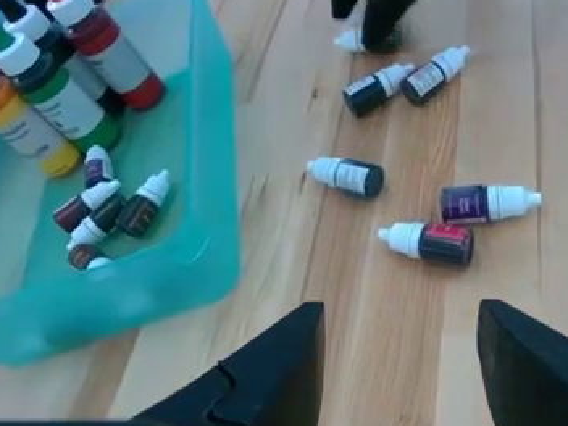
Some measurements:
**Tell me which of the point at 438,12 and the point at 526,249 is more distant from the lens.**
the point at 438,12

**Give me the range from the camera to the point at 346,323. Roughly is fine.**
~10 inches

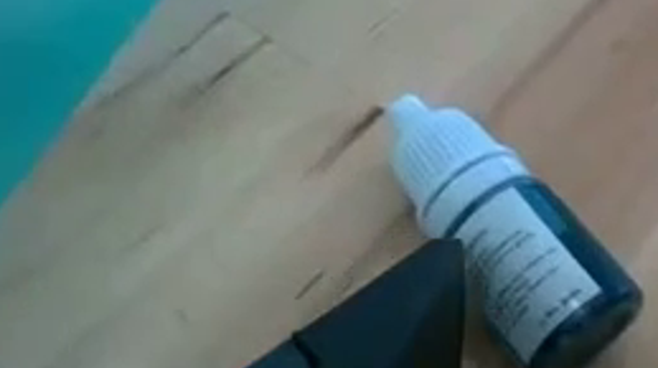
**Give me the range from the camera to the point at 252,328. Roughly is fine.**
~5 inches

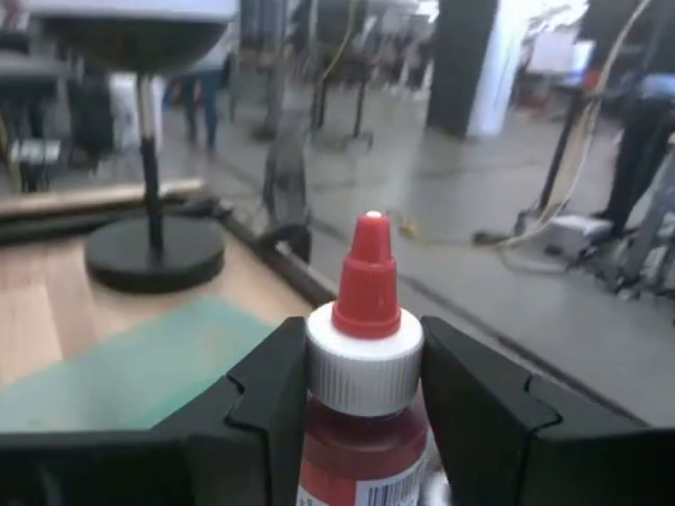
**Give me the range from the camera to the point at 446,118. Roughly is fine.**
~201 inches

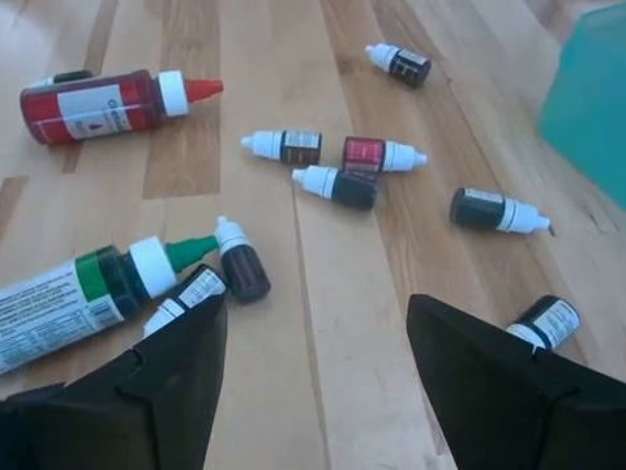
**Give me the range from the camera to the point at 415,217. Roughly is fine.**
~10 inches

